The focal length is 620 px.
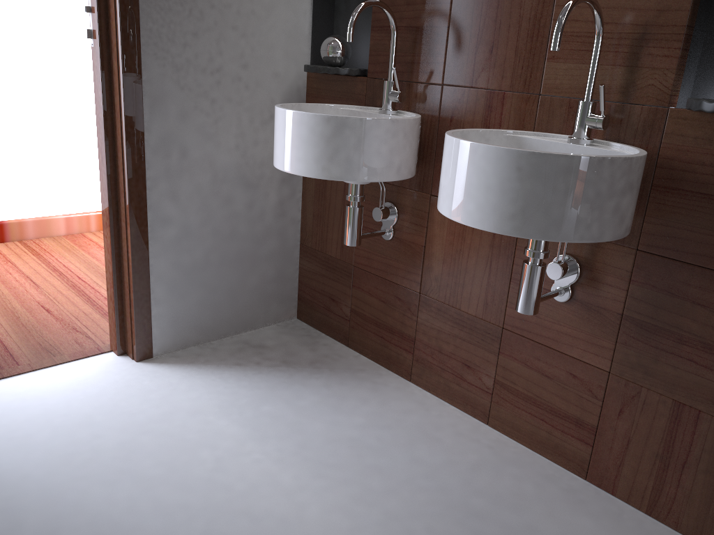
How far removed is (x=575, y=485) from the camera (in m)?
1.60

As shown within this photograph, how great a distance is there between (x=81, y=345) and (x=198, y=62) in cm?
104

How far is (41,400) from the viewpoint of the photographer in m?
1.80

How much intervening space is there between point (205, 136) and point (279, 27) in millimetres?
449

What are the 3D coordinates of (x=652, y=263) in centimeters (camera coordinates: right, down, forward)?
(67, -1, 140)

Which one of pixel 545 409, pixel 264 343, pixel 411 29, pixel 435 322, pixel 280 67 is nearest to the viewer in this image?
pixel 545 409

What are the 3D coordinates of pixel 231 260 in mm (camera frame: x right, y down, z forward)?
(-446, -24, 2201)

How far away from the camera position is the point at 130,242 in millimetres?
1928

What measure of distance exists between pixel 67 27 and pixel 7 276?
4.23 ft

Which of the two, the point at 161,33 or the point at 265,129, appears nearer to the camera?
the point at 161,33

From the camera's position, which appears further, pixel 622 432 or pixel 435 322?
pixel 435 322

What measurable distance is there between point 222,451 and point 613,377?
3.34 feet

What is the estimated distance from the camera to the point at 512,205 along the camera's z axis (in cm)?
118

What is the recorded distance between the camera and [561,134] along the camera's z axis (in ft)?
4.96

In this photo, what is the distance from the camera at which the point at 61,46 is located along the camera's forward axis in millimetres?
3071

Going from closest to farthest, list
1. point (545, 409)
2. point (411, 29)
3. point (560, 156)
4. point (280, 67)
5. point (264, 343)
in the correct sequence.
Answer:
point (560, 156)
point (545, 409)
point (411, 29)
point (280, 67)
point (264, 343)

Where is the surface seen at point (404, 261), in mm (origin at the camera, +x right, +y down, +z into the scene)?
(153, -19, 1980)

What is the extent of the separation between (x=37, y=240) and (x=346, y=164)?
2.28m

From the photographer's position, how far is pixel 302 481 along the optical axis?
1543 mm

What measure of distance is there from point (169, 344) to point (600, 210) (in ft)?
4.94

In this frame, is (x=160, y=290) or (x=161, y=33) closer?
(x=161, y=33)

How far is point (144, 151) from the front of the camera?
188 centimetres

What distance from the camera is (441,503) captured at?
1.50 m
